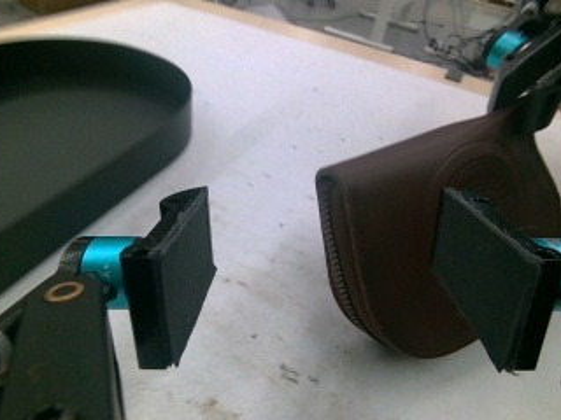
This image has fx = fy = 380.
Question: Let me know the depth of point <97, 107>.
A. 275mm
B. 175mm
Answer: A. 275mm

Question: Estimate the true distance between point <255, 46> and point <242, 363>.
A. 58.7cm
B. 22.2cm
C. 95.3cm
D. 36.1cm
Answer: D. 36.1cm

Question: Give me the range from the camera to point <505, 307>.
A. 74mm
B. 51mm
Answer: A. 74mm

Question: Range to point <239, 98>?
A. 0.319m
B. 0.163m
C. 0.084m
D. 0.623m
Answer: A. 0.319m

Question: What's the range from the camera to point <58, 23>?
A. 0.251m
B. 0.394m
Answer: B. 0.394m

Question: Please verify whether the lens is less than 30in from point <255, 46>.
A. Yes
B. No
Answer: A. Yes

